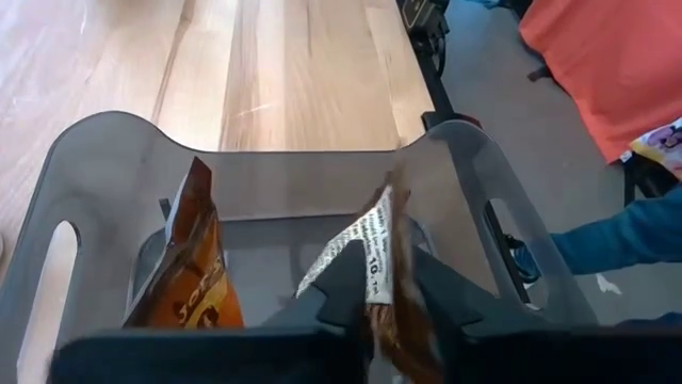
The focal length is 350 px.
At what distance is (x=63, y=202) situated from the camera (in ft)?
0.443

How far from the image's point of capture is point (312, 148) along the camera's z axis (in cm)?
25.4

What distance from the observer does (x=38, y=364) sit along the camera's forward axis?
0.149 metres

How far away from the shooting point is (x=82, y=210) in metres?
0.148

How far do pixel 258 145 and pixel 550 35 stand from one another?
7.980 feet

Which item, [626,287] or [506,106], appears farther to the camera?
[506,106]

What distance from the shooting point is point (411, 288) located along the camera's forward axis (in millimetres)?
82

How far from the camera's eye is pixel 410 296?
82 mm

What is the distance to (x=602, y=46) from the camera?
68.92 inches

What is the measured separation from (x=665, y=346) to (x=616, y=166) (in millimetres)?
2058

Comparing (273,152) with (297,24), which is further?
(297,24)

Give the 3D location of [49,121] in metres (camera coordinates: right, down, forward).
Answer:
(-0.183, -0.046, 0.213)

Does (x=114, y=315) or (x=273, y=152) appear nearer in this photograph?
(x=114, y=315)

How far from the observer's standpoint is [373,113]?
0.957ft

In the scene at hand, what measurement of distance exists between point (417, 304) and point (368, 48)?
31.5cm

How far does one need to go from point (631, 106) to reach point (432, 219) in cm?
193.0

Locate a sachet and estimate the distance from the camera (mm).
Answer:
[375, 268], 88 mm

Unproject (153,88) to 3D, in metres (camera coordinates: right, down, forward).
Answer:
(-0.137, -0.078, 0.248)
